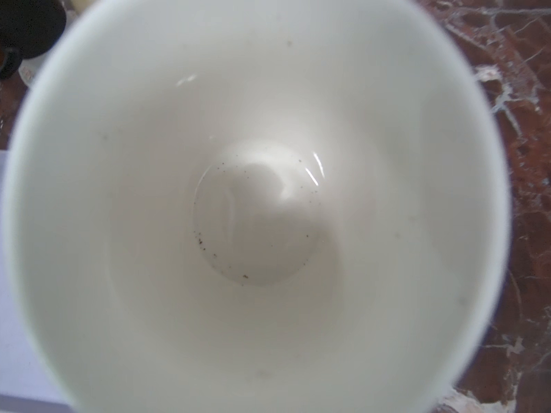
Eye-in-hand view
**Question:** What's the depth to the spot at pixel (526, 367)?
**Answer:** It's about 8.2 in away.

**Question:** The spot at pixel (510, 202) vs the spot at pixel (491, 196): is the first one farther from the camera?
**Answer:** Yes

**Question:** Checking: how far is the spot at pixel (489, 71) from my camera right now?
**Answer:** About 10.4 in.

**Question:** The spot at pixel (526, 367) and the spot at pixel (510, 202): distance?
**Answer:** Around 5.1 in.

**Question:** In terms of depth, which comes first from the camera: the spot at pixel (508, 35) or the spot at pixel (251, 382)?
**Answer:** It's the spot at pixel (251, 382).

